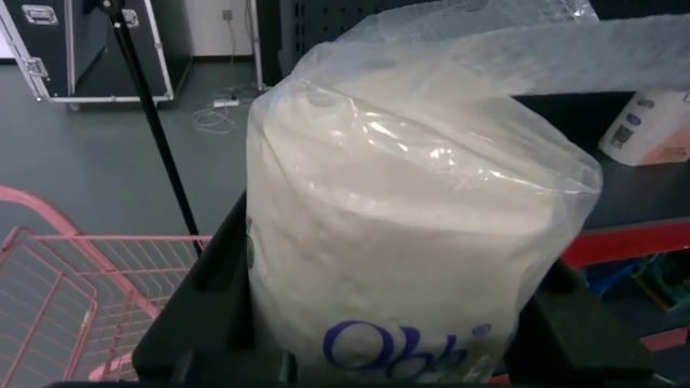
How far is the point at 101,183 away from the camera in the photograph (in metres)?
1.79

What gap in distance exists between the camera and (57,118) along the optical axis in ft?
7.13

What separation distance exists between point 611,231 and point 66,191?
212.5 centimetres

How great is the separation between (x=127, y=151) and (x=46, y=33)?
69.0 cm

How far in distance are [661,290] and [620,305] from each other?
10.2cm

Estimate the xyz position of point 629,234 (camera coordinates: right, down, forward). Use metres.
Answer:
(0.359, 0.044, 0.444)

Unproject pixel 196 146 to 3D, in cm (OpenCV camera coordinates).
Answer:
(-85.7, -31.3, 208.8)

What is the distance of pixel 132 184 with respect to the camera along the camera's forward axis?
1804 mm

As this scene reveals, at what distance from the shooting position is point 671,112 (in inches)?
20.18

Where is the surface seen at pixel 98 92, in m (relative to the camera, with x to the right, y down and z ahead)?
(-1.420, -0.624, 2.063)

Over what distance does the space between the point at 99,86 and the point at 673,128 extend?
248.6 cm

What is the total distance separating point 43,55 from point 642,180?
2.59 m

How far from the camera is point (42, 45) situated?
1882 millimetres

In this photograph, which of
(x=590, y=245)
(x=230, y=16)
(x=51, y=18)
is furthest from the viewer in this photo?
(x=230, y=16)

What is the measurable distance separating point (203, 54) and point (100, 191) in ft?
5.09

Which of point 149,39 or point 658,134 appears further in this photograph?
point 149,39

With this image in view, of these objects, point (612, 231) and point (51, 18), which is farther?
point (51, 18)

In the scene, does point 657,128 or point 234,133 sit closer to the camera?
point 657,128

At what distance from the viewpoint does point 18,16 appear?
1.80 m

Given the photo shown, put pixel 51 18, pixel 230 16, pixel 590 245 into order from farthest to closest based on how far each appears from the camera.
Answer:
1. pixel 230 16
2. pixel 51 18
3. pixel 590 245

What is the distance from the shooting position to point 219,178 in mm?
1890

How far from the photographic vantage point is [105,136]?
2.09 metres

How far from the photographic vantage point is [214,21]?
2.69 m
